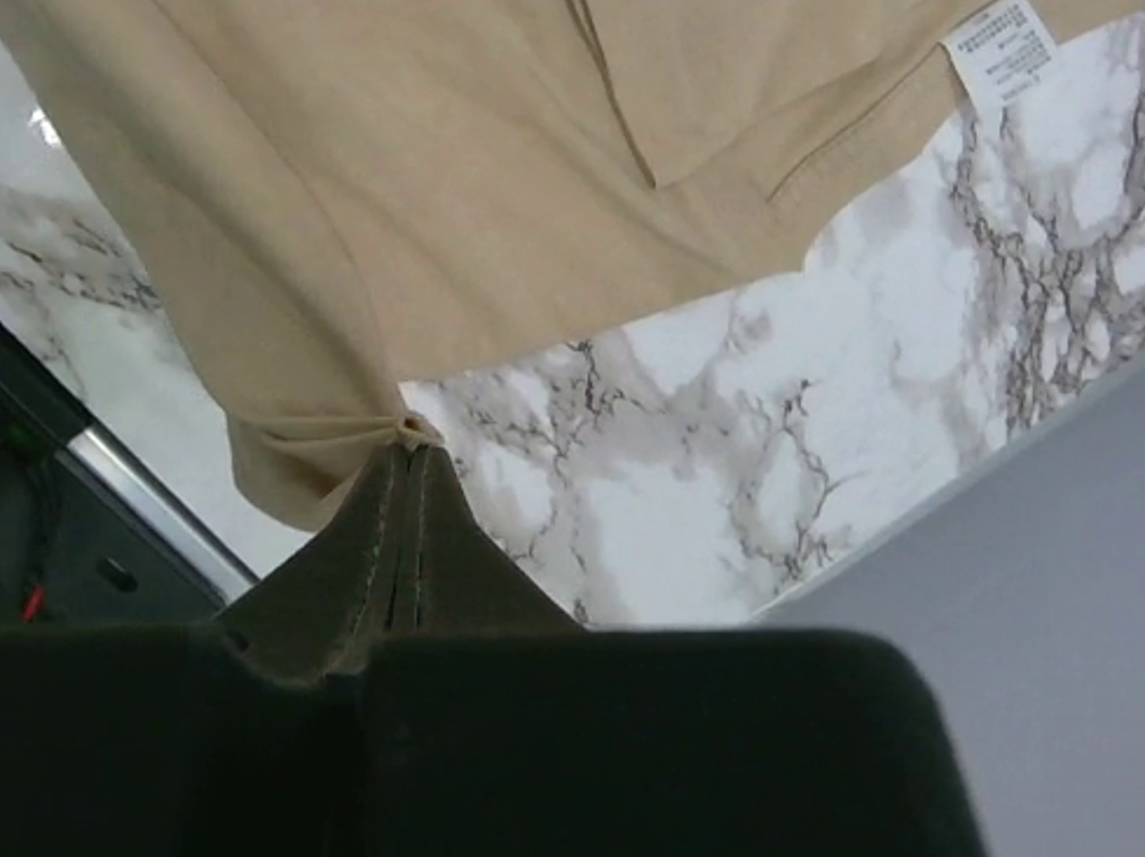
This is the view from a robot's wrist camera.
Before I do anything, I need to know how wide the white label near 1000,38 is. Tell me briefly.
Edge to edge, the white label near 1000,38 spans 3.1 cm.
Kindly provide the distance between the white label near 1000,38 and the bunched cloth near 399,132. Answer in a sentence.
The distance of the white label near 1000,38 from the bunched cloth near 399,132 is about 19.6 cm.
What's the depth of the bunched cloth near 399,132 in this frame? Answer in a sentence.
The bunched cloth near 399,132 lies at roughly 26.0 cm from the camera.
